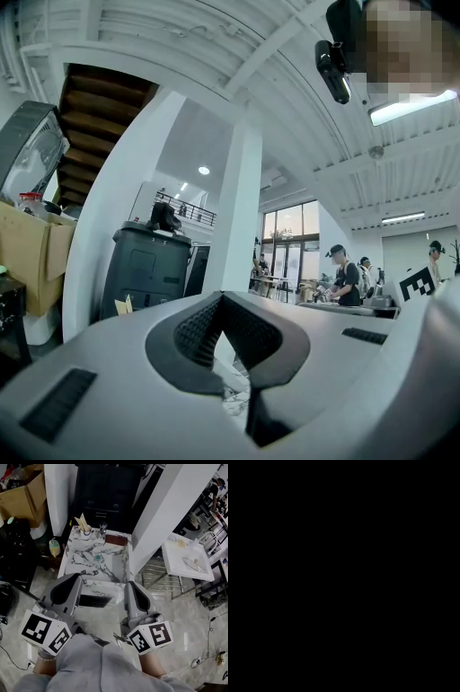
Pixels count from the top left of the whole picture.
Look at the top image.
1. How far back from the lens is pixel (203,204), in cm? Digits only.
742.1
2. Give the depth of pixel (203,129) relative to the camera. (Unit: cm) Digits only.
425.8
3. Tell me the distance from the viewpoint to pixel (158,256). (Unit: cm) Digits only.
82.8
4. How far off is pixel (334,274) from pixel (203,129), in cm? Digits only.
721.5
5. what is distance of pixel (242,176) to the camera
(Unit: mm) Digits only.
929
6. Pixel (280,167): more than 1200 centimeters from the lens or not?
no
